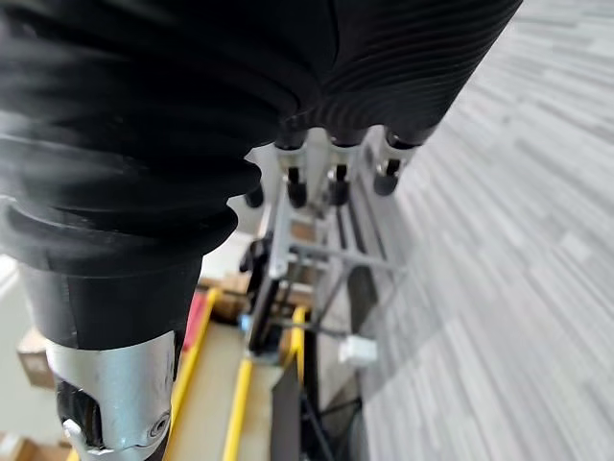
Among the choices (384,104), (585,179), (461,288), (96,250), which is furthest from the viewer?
(461,288)

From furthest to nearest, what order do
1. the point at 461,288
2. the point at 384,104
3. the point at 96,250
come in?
1. the point at 461,288
2. the point at 384,104
3. the point at 96,250

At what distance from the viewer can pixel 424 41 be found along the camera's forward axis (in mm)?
71

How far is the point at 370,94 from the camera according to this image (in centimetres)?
9.0

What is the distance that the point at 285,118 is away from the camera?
0.077 m

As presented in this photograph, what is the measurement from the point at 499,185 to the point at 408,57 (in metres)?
1.149

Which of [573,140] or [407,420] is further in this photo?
[407,420]

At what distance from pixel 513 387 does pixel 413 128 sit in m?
0.991

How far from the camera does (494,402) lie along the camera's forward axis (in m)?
0.848

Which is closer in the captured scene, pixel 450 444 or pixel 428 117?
pixel 428 117

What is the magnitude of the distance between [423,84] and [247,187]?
0.200 ft

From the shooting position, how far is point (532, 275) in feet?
2.698

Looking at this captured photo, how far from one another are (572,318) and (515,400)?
27.0 centimetres

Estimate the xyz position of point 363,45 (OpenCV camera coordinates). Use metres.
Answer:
(0.016, -0.048, 0.072)

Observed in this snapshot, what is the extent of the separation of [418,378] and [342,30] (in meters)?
1.359

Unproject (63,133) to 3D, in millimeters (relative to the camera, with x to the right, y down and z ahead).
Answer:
(-40, -19, 50)

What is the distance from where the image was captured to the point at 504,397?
826 mm

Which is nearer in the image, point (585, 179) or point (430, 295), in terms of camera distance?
point (585, 179)

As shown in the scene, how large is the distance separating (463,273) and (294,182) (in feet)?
3.632

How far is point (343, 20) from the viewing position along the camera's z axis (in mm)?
63

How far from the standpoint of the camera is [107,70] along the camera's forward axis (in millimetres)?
46

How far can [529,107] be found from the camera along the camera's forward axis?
952 millimetres

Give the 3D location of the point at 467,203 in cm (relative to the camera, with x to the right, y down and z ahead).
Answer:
(65.9, -15.3, 114.2)
